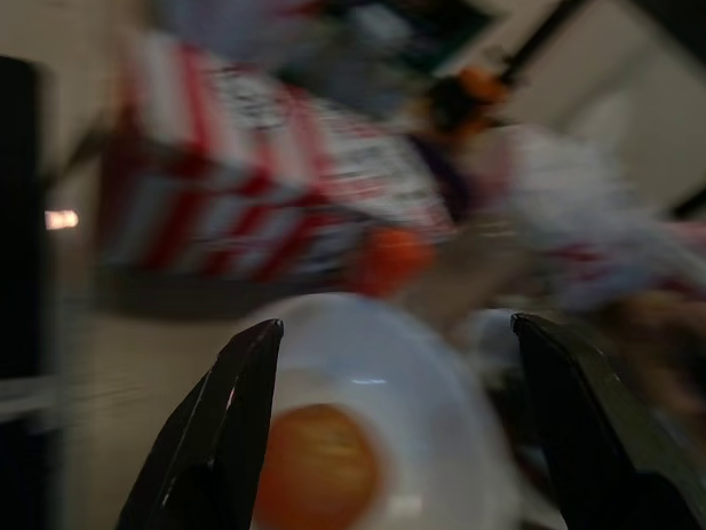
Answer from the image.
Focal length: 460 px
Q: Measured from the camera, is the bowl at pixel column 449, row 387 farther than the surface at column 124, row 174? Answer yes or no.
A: yes
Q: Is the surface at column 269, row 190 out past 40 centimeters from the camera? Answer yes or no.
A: no
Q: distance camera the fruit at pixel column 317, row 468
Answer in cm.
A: 19.3
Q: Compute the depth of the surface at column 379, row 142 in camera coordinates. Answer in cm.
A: 31.1
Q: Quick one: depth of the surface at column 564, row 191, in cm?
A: 42.7
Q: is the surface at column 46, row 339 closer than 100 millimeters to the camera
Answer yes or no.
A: no
